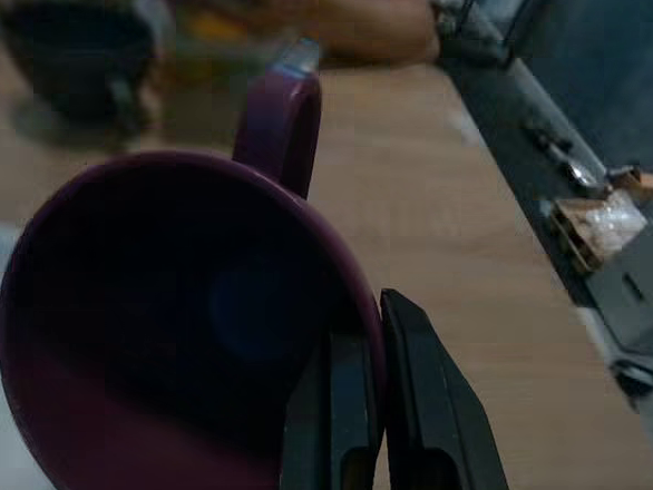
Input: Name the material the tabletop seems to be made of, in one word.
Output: Wood
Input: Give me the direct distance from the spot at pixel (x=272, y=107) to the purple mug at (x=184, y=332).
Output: Around 75 mm
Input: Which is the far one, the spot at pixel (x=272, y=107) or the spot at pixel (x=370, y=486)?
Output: The spot at pixel (x=272, y=107)
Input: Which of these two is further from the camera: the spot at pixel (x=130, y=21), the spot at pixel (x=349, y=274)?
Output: The spot at pixel (x=130, y=21)
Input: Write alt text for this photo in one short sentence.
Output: A gripper holds a mug by its rim above a table, with a dark cup blurred in the background.
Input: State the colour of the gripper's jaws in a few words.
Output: Black or dark grey
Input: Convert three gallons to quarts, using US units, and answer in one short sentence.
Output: Three US gallons is equal to 12 quarts.
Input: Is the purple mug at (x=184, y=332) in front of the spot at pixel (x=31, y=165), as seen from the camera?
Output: Yes
